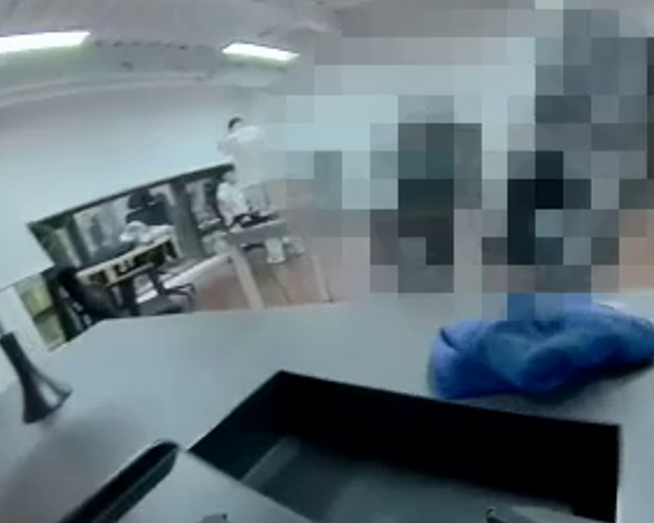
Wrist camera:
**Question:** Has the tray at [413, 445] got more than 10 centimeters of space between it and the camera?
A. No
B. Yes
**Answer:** B.

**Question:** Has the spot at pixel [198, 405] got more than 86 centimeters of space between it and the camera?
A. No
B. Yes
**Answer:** A.

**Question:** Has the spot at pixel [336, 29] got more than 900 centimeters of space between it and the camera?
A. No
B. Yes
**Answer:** A.

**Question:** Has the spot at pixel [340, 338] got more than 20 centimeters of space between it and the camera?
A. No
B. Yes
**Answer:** B.

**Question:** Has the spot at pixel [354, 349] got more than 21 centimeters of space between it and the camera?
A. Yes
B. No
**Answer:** A.

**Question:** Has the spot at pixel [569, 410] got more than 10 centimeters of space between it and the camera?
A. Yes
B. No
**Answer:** A.

